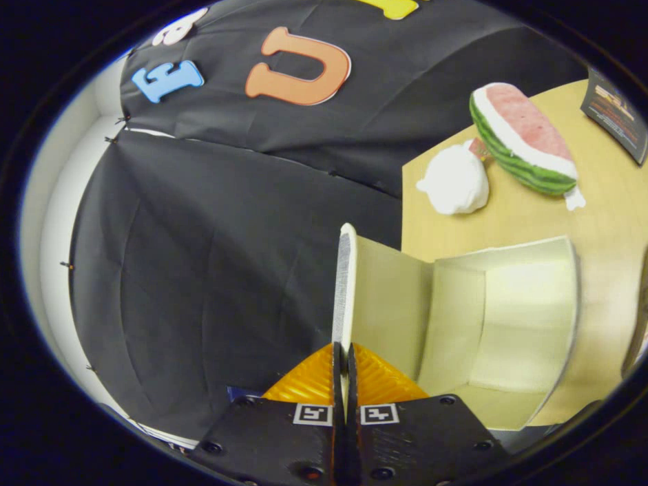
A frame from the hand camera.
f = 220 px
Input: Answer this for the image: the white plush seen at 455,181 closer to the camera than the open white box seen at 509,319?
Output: Nope
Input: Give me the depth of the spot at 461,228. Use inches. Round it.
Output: 17 inches.
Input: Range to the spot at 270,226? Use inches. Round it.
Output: Approximately 35 inches.
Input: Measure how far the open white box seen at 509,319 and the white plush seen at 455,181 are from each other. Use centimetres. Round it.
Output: Approximately 31 centimetres.
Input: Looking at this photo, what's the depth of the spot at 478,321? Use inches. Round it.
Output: It's roughly 11 inches from the lens.
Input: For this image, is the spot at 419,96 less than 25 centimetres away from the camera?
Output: Nope
